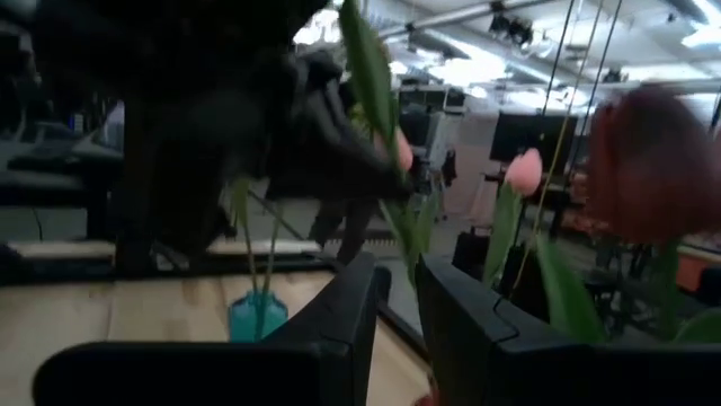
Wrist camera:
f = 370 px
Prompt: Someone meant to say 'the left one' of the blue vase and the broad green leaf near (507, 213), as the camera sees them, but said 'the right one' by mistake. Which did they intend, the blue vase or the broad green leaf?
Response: the blue vase

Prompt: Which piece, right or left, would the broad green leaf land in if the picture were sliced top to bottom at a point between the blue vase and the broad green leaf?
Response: right

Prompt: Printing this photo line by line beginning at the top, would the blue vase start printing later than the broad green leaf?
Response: yes

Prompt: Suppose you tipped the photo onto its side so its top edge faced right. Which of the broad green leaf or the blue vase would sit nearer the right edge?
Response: the broad green leaf

